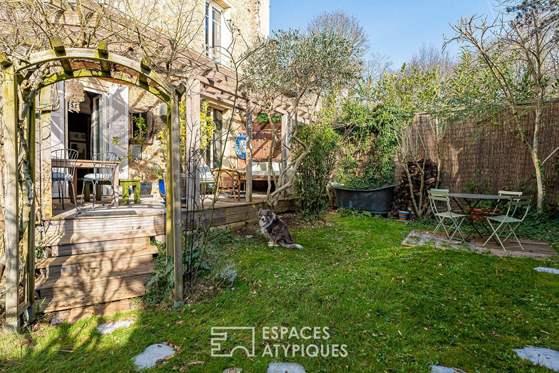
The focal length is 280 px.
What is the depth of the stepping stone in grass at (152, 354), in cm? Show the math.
Edges: (137, 369), (172, 348)
Physical span: about 30.4 cm
Span in pixels = sqrt((172 - 137)^2 + (369 - 348)^2) = 41 px
Depth = focal length * physical span / span in pixels = 280 * 30.4 / 41 = 207.6 cm
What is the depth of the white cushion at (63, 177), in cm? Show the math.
Edges: (51, 176), (73, 176)
Physical span: about 32.0 cm
Span in pixels = 73 - 51 = 22 px
Depth = focal length * physical span / span in pixels = 280 * 32.0 / 22 = 407.3 cm
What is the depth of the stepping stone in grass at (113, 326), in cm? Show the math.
Edges: (97, 327), (134, 322)
Physical span: about 32.9 cm
Span in pixels = sqrt((134 - 97)^2 + (327 - 322)^2) = 37 px
Depth = focal length * physical span / span in pixels = 280 * 32.9 / 37 = 249.0 cm
